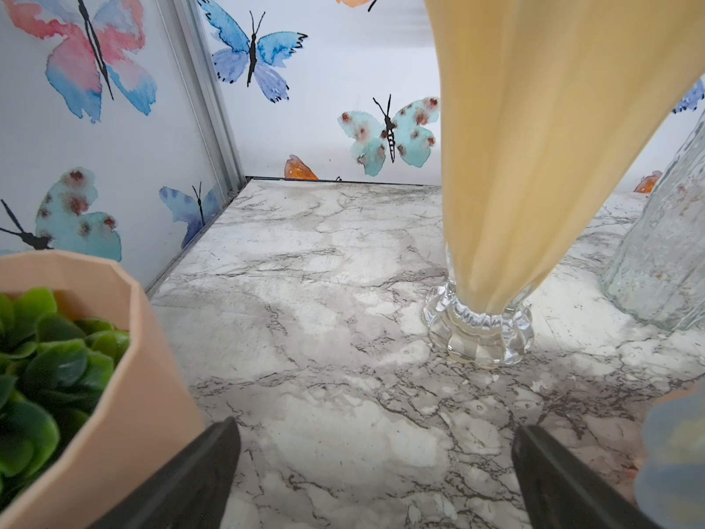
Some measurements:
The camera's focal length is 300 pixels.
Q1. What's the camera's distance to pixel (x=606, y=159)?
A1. About 4.4 inches from the camera.

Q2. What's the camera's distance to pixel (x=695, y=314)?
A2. About 8.1 inches from the camera.

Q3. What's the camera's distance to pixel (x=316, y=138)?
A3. About 18.4 inches from the camera.

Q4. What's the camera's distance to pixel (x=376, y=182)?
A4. About 19.2 inches from the camera.

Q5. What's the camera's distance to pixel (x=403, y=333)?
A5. About 9.5 inches from the camera.

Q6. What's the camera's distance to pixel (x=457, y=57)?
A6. About 5.1 inches from the camera.

